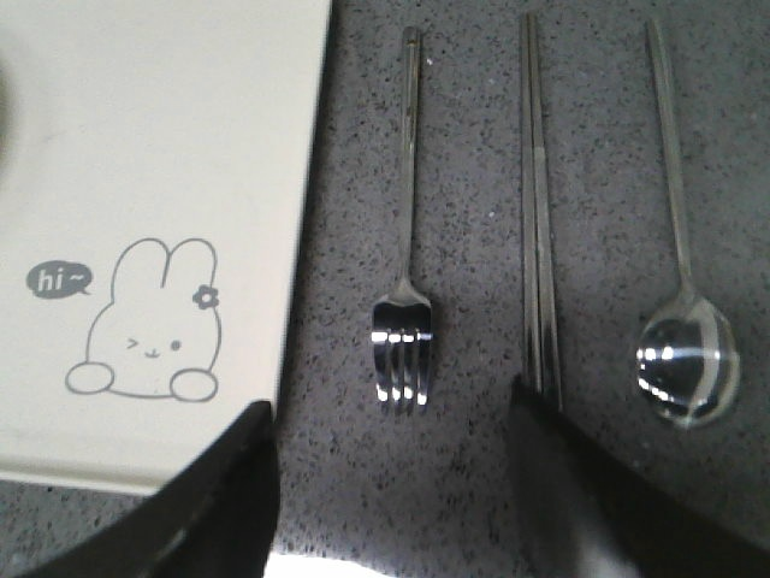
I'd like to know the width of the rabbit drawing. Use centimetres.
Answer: 5.5
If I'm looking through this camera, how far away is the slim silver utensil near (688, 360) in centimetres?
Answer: 22.9
